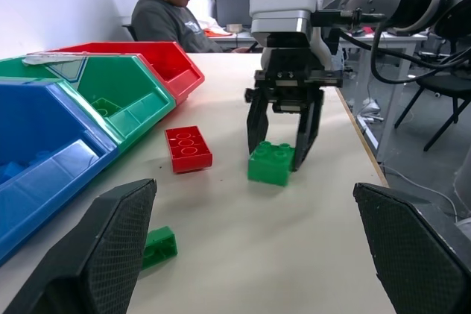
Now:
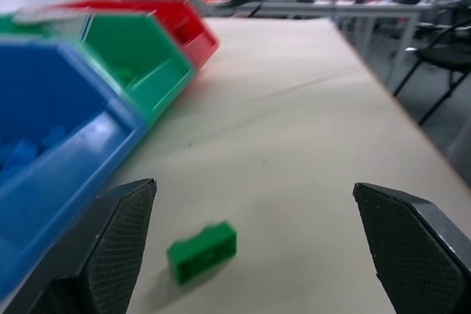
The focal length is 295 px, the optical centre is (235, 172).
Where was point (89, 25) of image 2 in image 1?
[84, 65]
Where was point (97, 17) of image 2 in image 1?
[91, 59]
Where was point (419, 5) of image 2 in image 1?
[415, 36]
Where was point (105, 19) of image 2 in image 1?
[98, 60]
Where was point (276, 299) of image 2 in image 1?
[203, 294]
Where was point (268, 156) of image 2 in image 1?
[228, 176]
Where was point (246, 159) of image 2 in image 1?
[207, 179]
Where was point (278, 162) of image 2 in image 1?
[235, 181]
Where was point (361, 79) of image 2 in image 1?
[332, 107]
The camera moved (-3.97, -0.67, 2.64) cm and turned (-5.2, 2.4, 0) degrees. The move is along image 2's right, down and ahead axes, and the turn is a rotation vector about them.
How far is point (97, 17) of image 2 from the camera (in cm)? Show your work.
In image 1: (91, 59)
Lens distortion: small
Without the rotation = (91, 59) rotated by (5.2, -2.4, 0) degrees = (69, 24)
Disparity in x = 69 - 97 = -28 px
Pixels from centre = 69 - 235 = -166 px
Depth = (focal length · move right - pixels from centre · move ahead) / disparity = (295 · (-3.97) - (-166) · 2.64) / (-28) = (-1171.15 - (-438.24)) / (-28) = -732.91 / (-28) = 26.2 cm
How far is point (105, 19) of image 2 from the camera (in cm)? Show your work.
In image 1: (98, 60)
Lens distortion: small
Without the rotation = (98, 60) rotated by (5.2, -2.4, 0) degrees = (77, 25)
Disparity in x = 77 - 105 = -28 px
Pixels from centre = 77 - 235 = -158 px
Depth = (focal length · move right - pixels from centre · move ahead) / disparity = (295 · (-3.97) - (-158) · 2.64) / (-28) = (-1171.15 - (-417.12)) / (-28) = -754.03 / (-28) = 26.9 cm
